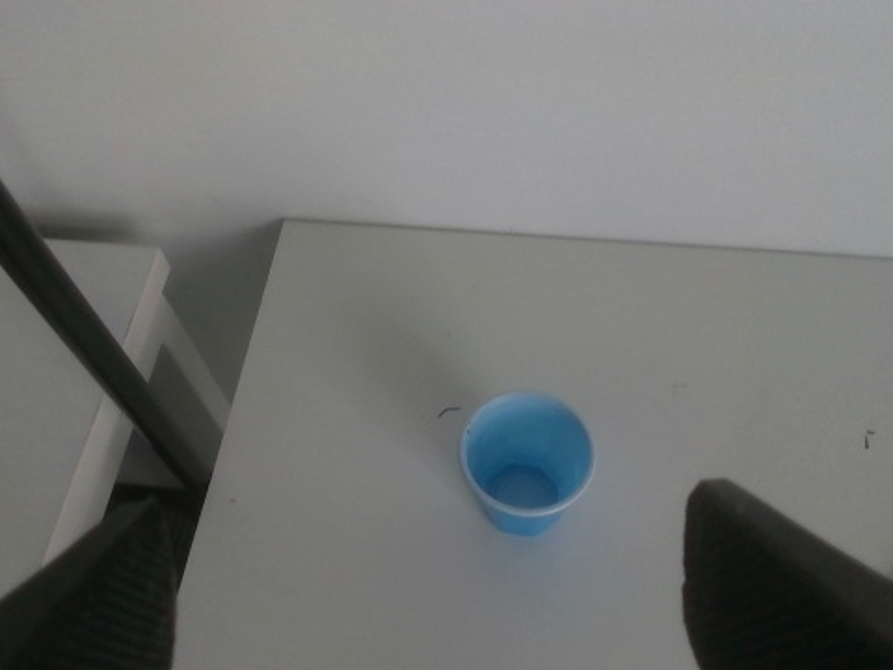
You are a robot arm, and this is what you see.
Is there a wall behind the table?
Yes, there is.
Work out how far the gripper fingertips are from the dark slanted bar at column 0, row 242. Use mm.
266
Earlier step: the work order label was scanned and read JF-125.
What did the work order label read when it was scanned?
JF-125
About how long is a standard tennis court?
About 24 metres
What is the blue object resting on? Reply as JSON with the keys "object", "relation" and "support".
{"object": "blue cup", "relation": "on", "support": "table"}
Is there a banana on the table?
No, there isn't.
